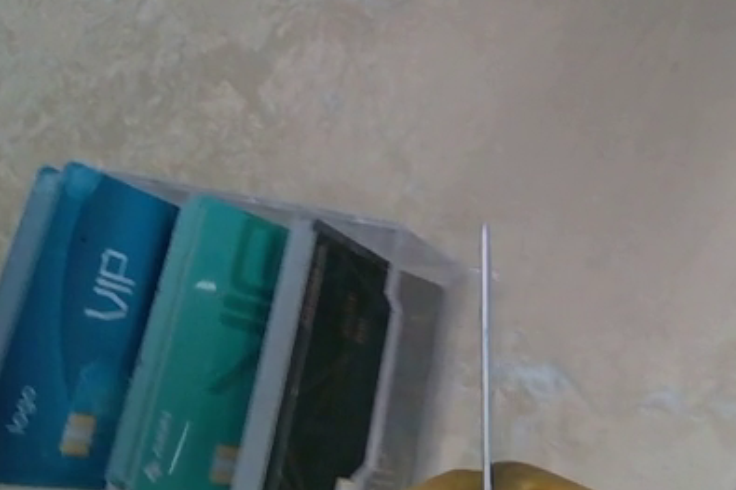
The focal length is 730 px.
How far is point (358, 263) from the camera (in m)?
0.236
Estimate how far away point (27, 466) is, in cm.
19.4
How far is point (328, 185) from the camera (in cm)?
29.0
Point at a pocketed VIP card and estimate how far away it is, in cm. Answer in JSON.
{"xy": [34, 418], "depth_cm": 19.6}
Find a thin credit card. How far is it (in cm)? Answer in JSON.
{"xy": [321, 440], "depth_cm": 21.7}
